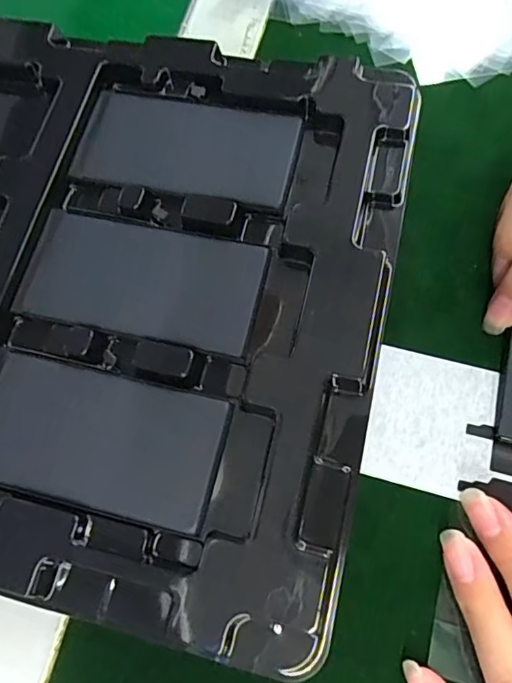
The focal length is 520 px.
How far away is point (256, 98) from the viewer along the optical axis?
0.211 metres

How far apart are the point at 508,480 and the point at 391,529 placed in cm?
4.6

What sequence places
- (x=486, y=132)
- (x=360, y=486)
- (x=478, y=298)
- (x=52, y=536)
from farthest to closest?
1. (x=486, y=132)
2. (x=478, y=298)
3. (x=360, y=486)
4. (x=52, y=536)

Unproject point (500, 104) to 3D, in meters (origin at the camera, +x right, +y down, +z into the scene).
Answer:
(0.116, -0.112, 0.247)

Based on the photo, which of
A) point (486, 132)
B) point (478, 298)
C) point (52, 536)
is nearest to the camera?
point (52, 536)

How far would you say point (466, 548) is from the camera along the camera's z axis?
17.4 centimetres

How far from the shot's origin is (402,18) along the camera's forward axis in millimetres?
259

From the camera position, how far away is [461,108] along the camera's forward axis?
246 millimetres

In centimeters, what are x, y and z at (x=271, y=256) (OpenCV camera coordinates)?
(0.6, -3.2, 19.4)

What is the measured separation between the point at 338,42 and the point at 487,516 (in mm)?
226

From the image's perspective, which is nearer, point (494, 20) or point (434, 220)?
point (434, 220)

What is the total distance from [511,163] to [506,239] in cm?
6.1

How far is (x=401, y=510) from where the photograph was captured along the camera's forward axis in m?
0.189

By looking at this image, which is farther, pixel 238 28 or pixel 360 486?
pixel 238 28

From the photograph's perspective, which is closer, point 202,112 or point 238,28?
point 202,112

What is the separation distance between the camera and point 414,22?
0.839 ft

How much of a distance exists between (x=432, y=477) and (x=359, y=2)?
0.236 meters

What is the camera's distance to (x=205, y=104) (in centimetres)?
21.7

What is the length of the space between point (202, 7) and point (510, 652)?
12.08 inches

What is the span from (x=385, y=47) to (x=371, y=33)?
0.40 inches

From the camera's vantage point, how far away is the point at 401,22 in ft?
0.846

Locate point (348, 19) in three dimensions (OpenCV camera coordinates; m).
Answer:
(0.046, -0.161, 0.260)

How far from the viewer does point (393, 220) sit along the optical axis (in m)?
0.201
